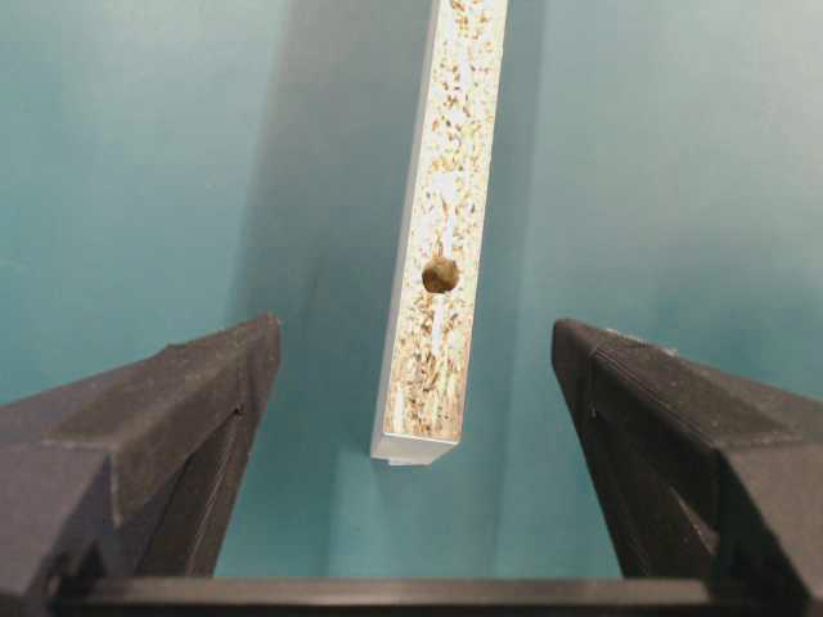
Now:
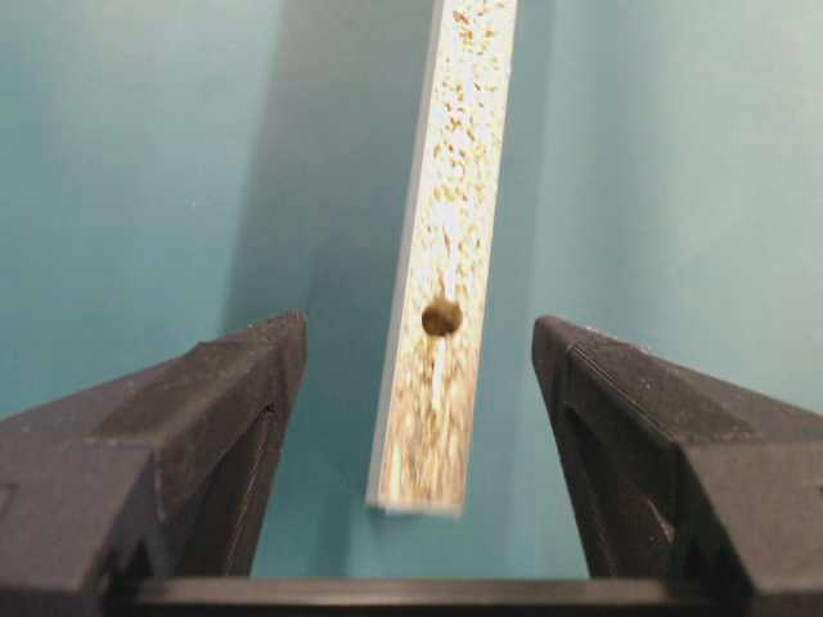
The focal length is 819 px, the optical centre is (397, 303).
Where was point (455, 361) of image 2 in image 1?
[453, 313]
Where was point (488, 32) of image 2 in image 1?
[482, 19]
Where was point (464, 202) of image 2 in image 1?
[460, 171]
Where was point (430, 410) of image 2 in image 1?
[429, 356]
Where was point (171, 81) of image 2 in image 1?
[188, 71]
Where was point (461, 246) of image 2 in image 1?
[457, 210]
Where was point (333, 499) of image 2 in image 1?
[340, 455]
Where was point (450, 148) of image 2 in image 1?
[447, 123]
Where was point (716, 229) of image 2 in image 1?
[696, 208]
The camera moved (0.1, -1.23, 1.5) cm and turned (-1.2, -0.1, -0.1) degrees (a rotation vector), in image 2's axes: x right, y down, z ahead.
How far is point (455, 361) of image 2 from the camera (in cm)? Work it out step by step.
Match in image 1: (453, 313)
Lens distortion: small
Corrected for the turn = (453, 313) rotated by (1.2, 0.1, 0.1) degrees = (454, 296)
Shift in y = 296 - 361 = -65 px
Pixels from centre = 296 - 303 = -7 px
Depth = (focal length * move down - pixels from centre * move ahead) / shift = (819 * (-1.23) - (-7) * 1.5) / (-65) = (-1007.37 - (-10.5)) / (-65) = -996.87 / (-65) = 15.3 cm
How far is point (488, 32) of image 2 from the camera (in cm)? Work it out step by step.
Match in image 1: (482, 19)
Lens distortion: small
Corrected for the turn = (482, 19) rotated by (1.2, 0.1, 0.1) degrees = (485, 0)
Shift in y = 0 - 32 = -32 px
Pixels from centre = 0 - 303 = -303 px
Depth = (focal length * move down - pixels from centre * move ahead) / shift = (819 * (-1.23) - (-303) * 1.5) / (-32) = (-1007.37 - (-454.5)) / (-32) = -552.87 / (-32) = 17.3 cm
